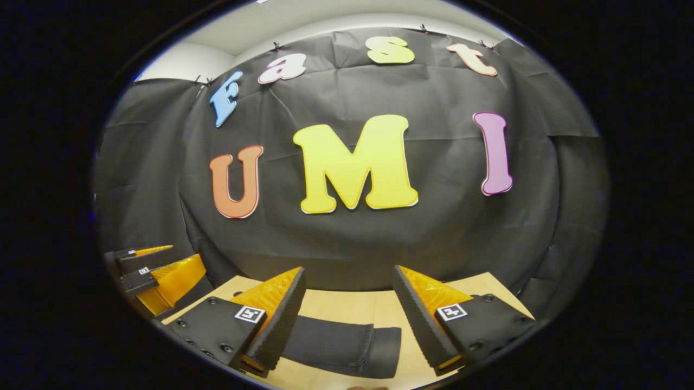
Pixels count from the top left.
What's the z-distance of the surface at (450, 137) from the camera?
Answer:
0.430 m
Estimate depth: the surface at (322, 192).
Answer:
0.507 m
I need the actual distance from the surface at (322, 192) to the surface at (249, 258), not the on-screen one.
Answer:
0.453 m
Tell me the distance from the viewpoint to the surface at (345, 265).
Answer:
0.533 m
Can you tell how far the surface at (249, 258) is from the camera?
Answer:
0.594 m
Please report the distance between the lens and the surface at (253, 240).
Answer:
0.575 m
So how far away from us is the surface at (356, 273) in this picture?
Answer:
0.536 m
